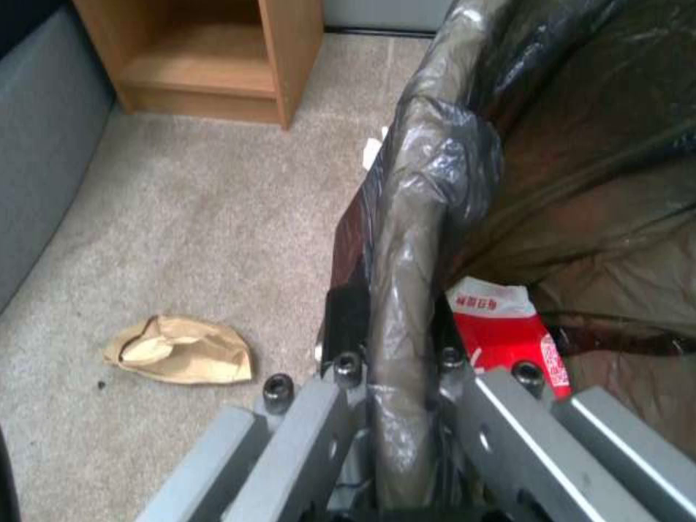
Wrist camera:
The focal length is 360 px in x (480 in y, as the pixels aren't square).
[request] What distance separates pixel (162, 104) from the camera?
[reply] Around 836 mm.
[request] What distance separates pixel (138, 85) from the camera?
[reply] Around 803 mm.
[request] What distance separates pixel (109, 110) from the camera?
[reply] Around 814 mm.
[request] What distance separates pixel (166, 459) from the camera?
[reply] Around 485 mm.
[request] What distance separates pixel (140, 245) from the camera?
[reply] Around 667 mm.
